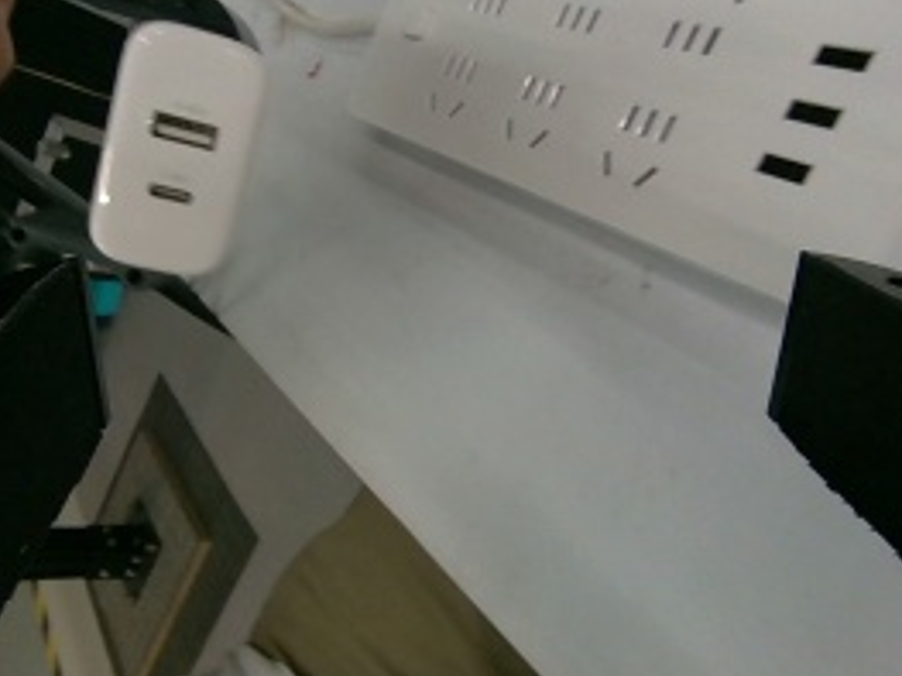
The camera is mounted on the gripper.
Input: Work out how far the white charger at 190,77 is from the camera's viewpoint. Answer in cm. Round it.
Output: 14 cm
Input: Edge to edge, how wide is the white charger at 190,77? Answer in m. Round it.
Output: 0.03 m
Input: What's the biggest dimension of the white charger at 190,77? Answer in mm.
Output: 48 mm
